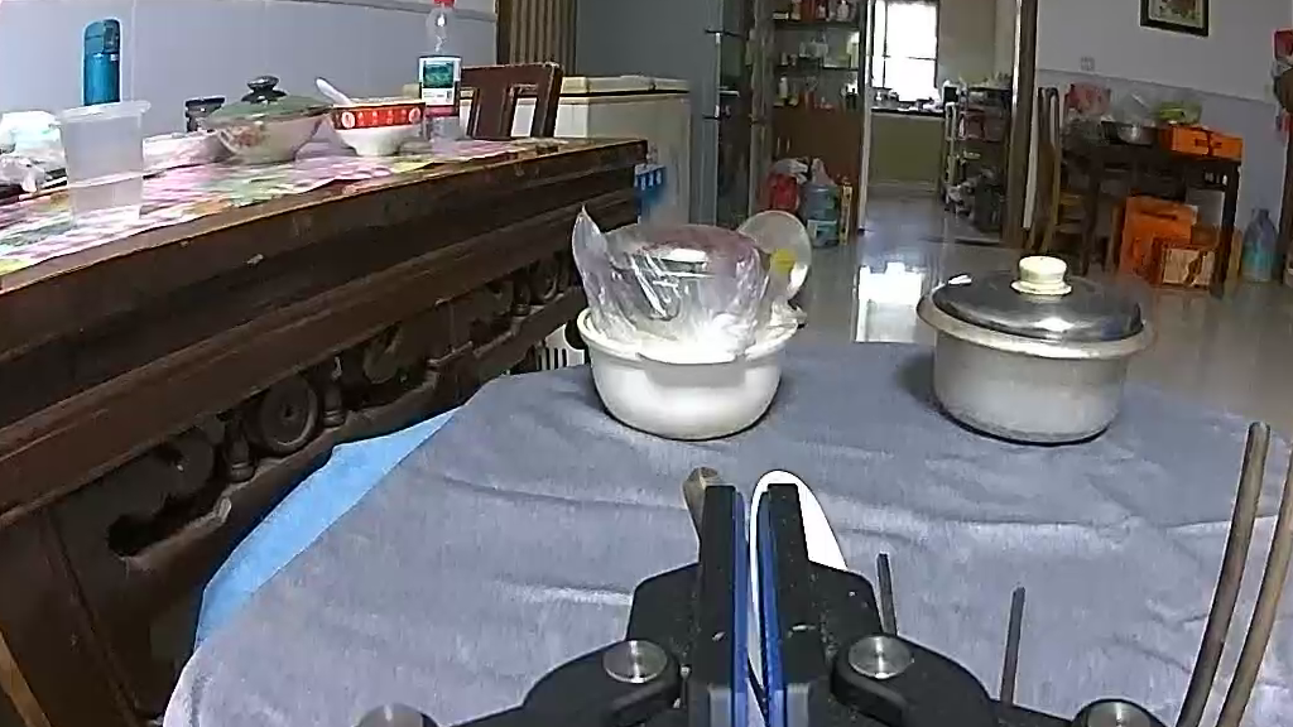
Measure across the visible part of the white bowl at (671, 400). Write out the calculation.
Real span ~ 15.3 cm
Opposite edges: (591, 370), (779, 385)
Span in the image = sqrt((779 - 591)**2 + (385 - 370)**2) = 189 px
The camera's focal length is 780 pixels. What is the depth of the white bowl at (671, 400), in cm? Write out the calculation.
Distance = focal length * real span / span in the image = 780 * 15.3 / 189 = 63.1 cm
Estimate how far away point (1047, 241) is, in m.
4.412
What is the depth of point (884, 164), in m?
5.130
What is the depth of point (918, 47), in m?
4.779
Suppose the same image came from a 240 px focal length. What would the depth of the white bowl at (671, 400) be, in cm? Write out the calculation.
Distance = focal length * real span / span in the image = 240 * 15.3 / 189 = 19.4 cm
